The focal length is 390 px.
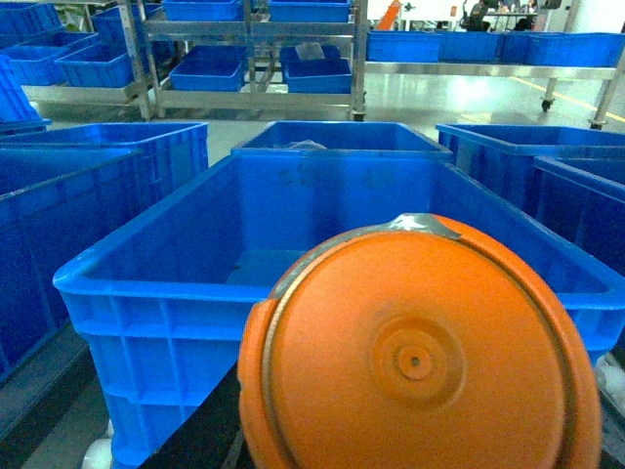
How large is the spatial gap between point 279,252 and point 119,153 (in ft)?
1.00

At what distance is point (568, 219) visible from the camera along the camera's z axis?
0.53 metres

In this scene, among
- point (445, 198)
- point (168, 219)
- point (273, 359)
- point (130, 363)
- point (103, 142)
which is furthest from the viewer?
point (103, 142)

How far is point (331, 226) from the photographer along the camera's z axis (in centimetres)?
63.0

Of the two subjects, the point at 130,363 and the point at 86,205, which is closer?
the point at 130,363

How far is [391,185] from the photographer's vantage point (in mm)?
605

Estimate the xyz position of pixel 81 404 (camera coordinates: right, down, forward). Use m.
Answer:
(-0.223, 0.153, 0.366)

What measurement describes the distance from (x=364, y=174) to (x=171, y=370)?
442 mm

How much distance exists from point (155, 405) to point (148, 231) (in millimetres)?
131

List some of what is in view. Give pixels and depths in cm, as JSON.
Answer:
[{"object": "round orange cap", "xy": [420, 362], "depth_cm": 6.9}]

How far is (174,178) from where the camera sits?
83.1 cm

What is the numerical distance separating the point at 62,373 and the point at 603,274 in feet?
1.41

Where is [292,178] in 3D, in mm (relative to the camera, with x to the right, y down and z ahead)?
(-41, -98, 603)

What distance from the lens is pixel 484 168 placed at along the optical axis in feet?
2.49

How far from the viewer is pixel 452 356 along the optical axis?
6.9 cm

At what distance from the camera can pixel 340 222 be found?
62.8 centimetres

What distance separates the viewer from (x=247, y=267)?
59.2 centimetres

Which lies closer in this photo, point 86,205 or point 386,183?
point 86,205
